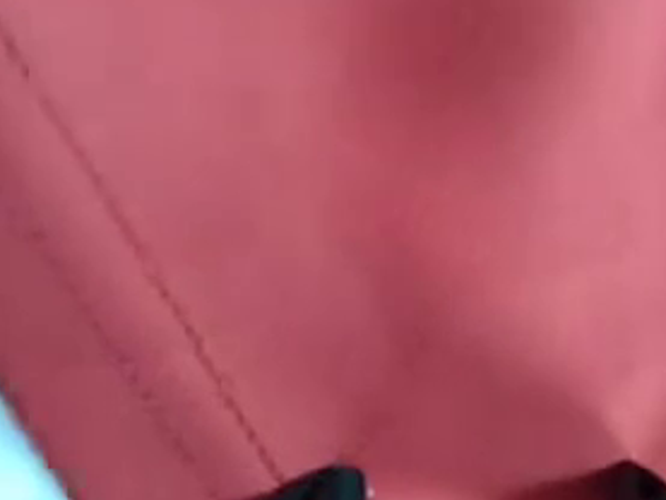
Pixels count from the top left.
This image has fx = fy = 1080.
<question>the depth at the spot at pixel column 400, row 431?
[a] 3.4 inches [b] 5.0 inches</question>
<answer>b</answer>
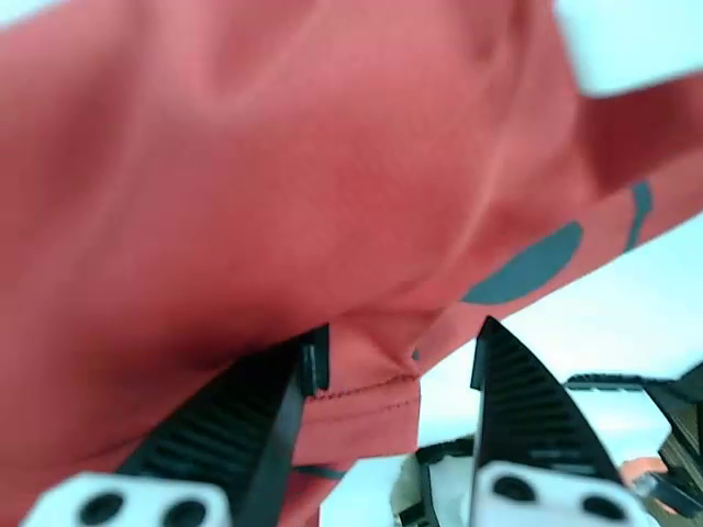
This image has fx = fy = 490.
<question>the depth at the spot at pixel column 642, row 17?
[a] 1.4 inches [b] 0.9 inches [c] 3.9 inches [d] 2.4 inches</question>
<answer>c</answer>
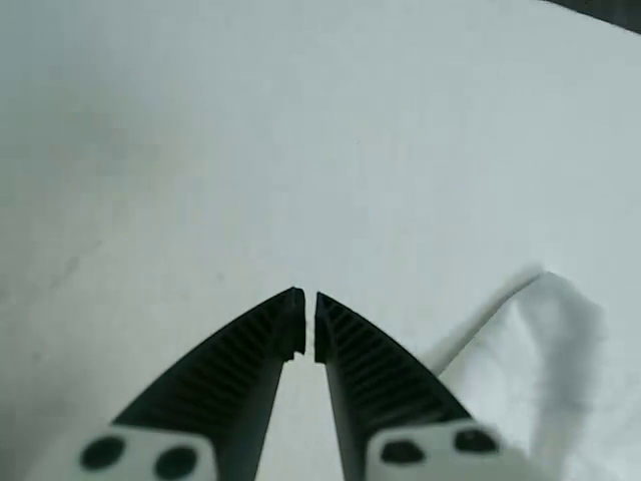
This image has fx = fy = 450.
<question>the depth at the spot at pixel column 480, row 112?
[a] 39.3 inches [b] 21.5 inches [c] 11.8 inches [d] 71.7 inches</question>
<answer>c</answer>
